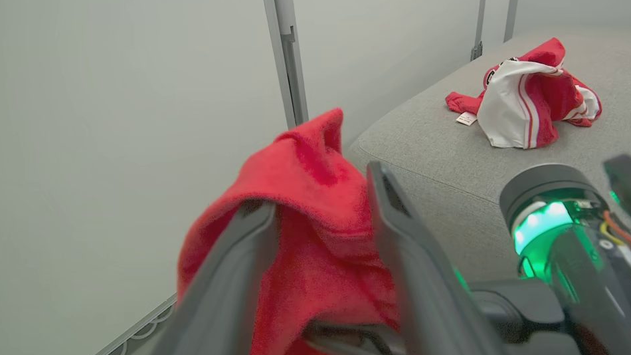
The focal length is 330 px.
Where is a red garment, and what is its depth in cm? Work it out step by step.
Location: (533, 95)
Edge pixels: (503, 61), (543, 146)
Apparent size = √((543 - 503)² + (146 - 61)²) = 94 px
True size ≈ 12.9 cm
Distance = focal length · true size / apparent size = 330 · 12.9 / 94 = 45.3 cm
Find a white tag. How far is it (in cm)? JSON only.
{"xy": [467, 118], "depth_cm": 53.4}
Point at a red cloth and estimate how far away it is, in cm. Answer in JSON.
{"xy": [326, 281], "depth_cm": 10.5}
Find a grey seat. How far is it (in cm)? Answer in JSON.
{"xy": [453, 171], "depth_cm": 45.5}
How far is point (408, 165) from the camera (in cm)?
49.6
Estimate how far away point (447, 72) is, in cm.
135.8
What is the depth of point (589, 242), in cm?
10.6
